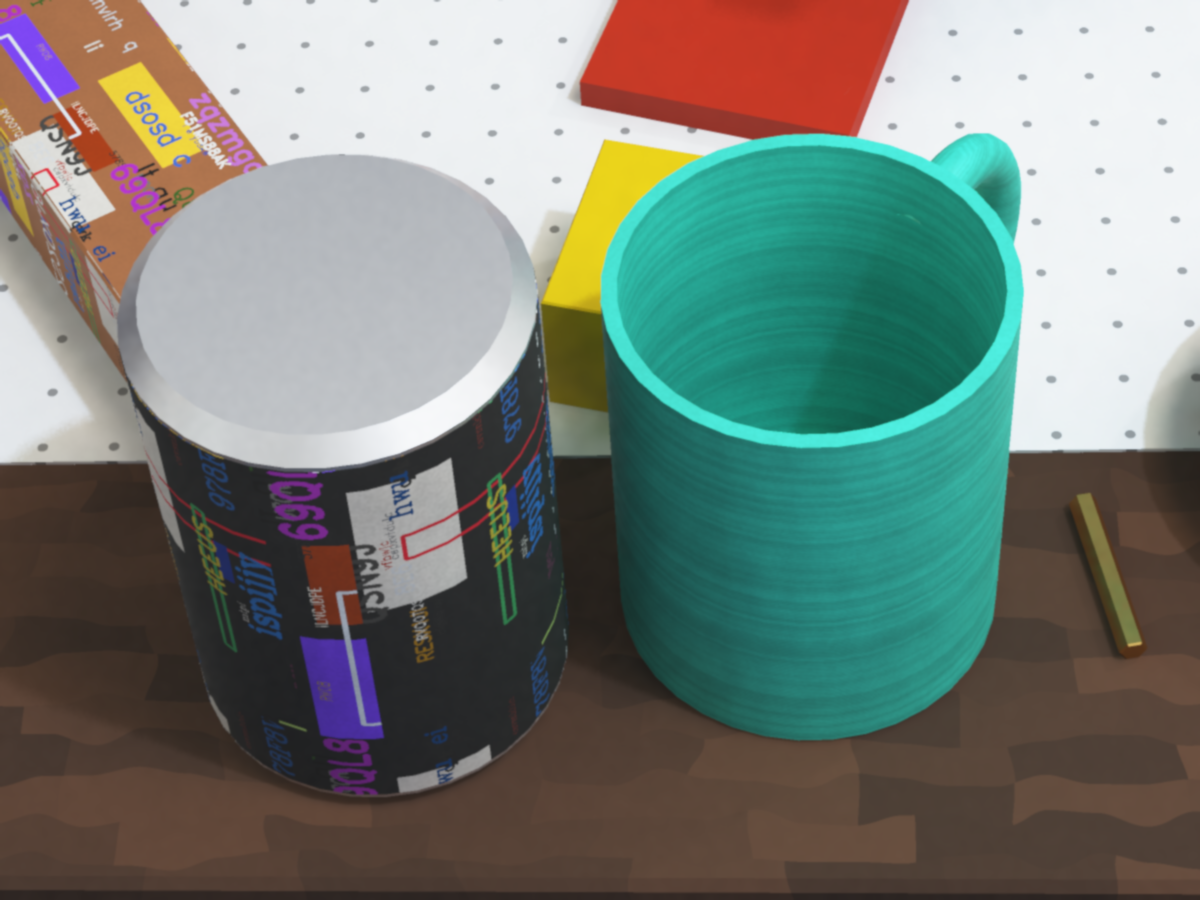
[request] How far into the scene is point x=924, y=259, counting from the camera, in centimetres?
[reply] 58.2 centimetres
[request] How far into the scene is the mug at x=814, y=341, counting from the camera, in centimetres?
[reply] 61.3 centimetres
[request] How far into the scene is the can at x=354, y=467, counting from the camera, in centimetres?
[reply] 50.9 centimetres
[request] How far into the scene is point x=1095, y=12, counting from the camera, in centimetres?
[reply] 72.1 centimetres
[request] How far into the scene is point x=188, y=106, counting from the camera, in centimetres?
[reply] 66.3 centimetres
